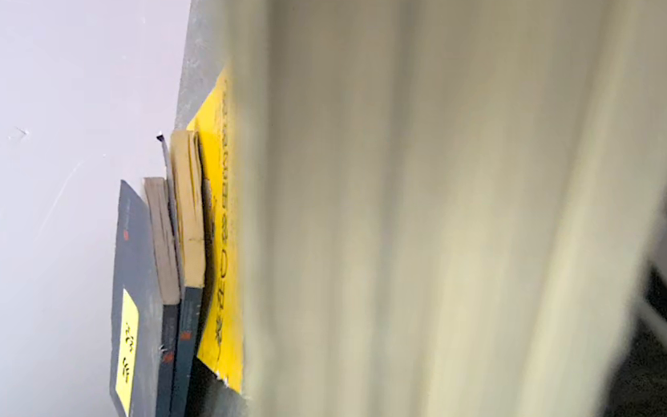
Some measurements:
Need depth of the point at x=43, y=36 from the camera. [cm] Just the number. 52
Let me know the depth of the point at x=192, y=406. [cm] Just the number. 37
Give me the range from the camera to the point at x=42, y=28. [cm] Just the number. 52
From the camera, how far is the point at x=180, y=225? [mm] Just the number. 303
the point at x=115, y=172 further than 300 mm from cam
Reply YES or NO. YES.
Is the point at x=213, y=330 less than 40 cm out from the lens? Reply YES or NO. YES.
